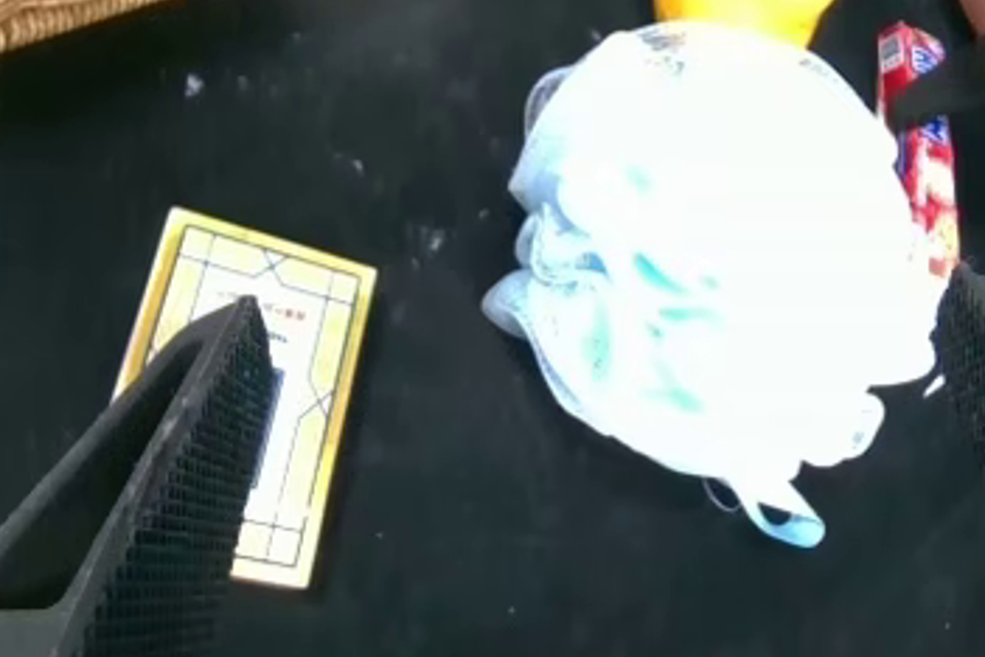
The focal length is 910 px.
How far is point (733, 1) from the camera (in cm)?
34.3
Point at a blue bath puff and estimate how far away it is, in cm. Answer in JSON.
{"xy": [731, 237], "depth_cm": 24.9}
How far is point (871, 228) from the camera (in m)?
0.270
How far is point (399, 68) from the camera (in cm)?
32.2
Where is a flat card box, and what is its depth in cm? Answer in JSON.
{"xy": [315, 419], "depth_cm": 26.4}
